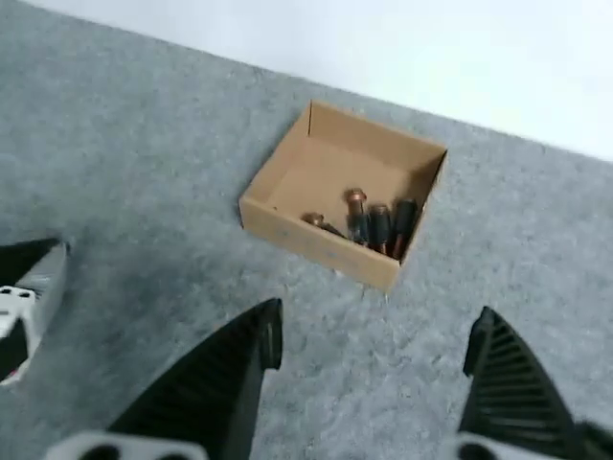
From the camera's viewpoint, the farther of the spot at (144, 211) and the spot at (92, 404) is the spot at (144, 211).
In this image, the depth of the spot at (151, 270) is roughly 39 centimeters.
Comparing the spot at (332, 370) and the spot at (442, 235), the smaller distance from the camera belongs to the spot at (332, 370).
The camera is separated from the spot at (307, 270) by 40 centimeters.
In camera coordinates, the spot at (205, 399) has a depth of 9 centimeters.
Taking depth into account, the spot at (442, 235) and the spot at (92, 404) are 33 centimeters apart.
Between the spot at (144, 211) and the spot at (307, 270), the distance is 17 centimeters.
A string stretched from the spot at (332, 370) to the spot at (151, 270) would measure 18 centimeters.
